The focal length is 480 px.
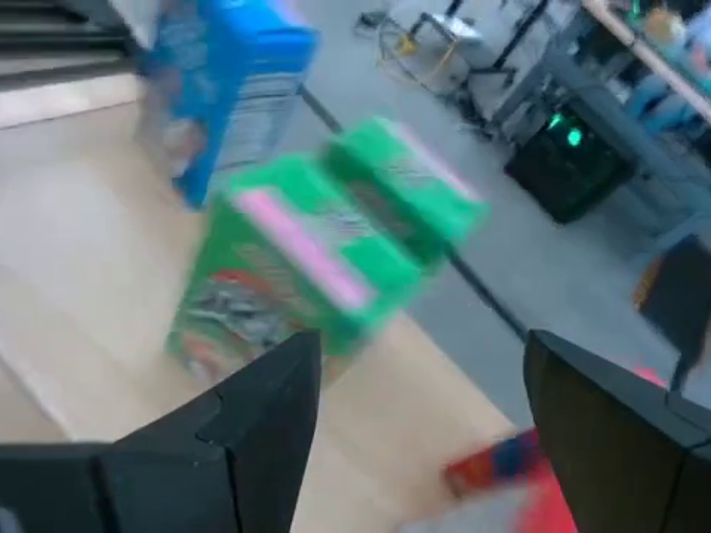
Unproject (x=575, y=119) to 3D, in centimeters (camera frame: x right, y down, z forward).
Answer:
(121.3, -81.3, 257.3)

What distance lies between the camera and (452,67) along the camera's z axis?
3.27m

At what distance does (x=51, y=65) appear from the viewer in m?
0.48

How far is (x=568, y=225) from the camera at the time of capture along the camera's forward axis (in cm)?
277.6

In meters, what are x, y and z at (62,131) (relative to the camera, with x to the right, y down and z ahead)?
(-0.233, -0.108, 0.391)

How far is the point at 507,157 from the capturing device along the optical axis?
2917mm

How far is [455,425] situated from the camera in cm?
35.6

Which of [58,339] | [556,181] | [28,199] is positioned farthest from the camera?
[556,181]

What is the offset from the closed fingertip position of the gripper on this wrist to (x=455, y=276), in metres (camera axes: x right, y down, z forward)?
(0.411, 0.022, 1.912)

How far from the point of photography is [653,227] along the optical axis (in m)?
3.13

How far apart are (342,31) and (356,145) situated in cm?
288.9

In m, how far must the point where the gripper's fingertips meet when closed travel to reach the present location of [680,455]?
0.06

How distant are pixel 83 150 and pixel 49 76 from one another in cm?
14.2

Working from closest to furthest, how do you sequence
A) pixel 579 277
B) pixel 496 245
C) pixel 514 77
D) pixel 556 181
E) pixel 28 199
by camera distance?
pixel 28 199
pixel 496 245
pixel 579 277
pixel 556 181
pixel 514 77

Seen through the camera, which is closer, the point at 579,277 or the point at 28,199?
the point at 28,199

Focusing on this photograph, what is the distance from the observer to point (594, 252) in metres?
2.77

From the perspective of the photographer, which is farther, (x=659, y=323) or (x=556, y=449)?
(x=659, y=323)

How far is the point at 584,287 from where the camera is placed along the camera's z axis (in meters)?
2.48

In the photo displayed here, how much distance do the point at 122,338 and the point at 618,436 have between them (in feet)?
1.04

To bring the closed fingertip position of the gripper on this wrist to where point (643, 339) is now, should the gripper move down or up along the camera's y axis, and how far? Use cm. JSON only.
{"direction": "down", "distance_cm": 37.5}

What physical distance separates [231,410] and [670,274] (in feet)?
11.83

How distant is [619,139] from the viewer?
258.0cm

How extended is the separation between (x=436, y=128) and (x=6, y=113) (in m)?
2.49

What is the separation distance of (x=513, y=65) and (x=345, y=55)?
160.2 centimetres

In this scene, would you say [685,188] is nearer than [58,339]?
No

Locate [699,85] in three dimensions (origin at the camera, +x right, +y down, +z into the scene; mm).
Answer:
(1813, -957, 2414)

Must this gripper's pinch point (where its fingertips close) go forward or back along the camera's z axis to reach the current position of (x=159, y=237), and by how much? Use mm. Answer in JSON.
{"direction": "forward", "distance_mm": 258}
